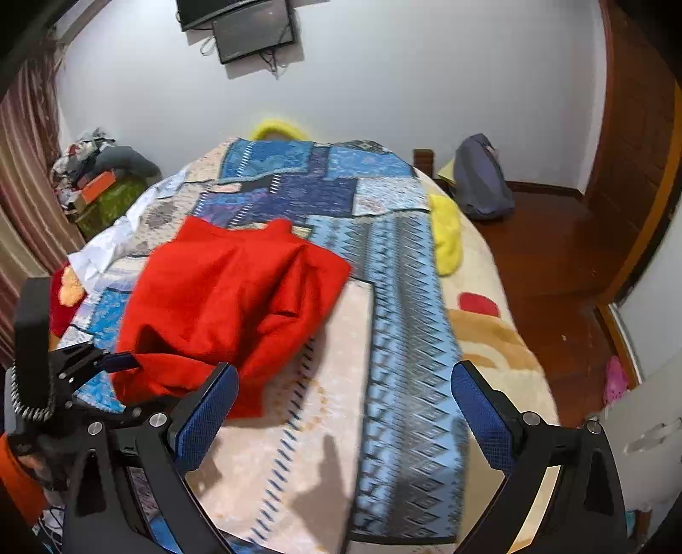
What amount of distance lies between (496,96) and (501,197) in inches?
24.03

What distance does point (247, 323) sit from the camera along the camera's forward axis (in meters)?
0.22

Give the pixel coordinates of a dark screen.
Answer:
(252, 31)

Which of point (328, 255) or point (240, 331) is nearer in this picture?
point (240, 331)

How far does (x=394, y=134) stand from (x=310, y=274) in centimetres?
132.6

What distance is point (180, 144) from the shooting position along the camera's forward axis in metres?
1.23

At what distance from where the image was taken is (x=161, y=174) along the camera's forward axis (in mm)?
1359

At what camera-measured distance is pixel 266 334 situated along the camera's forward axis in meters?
0.22

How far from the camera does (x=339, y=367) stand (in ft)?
0.77

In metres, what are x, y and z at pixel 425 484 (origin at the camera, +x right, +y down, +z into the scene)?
(0.062, 0.151, 0.151)

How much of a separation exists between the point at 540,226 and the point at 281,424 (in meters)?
1.60

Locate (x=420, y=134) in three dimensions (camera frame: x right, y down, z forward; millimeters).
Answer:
(426, -851, 1236)

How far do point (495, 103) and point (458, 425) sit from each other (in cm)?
160.5

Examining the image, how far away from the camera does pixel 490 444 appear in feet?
0.22

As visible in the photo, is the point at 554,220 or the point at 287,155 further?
the point at 554,220

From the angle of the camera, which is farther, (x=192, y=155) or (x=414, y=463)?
(x=192, y=155)

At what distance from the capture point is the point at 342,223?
15.78 inches

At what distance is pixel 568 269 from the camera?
0.95 meters
